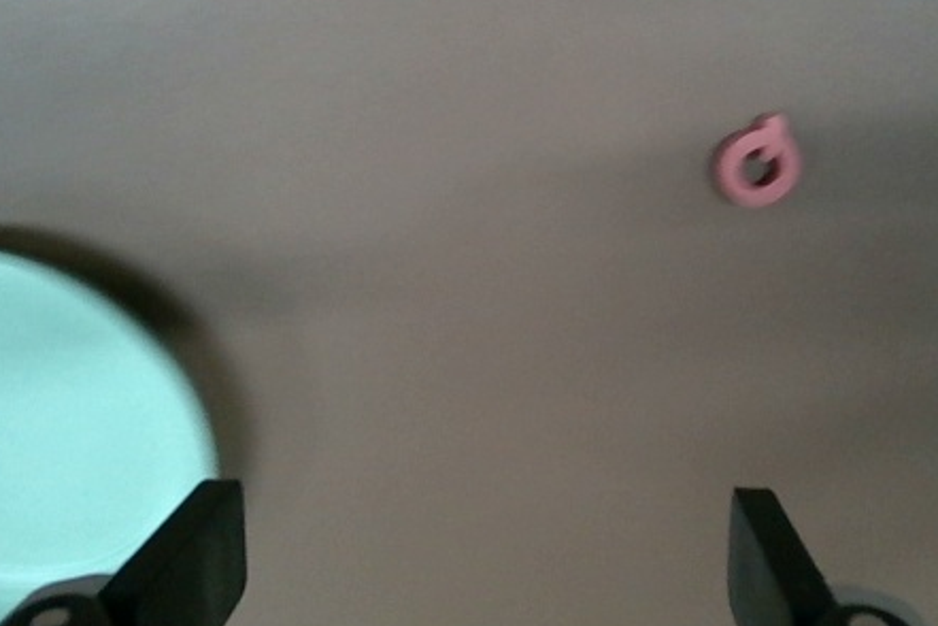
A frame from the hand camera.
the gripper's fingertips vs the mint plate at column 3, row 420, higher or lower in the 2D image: lower
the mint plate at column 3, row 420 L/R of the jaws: left
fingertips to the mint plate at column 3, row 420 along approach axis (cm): 19.7
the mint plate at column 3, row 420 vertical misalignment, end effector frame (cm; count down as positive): 4.7
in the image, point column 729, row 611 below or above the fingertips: below
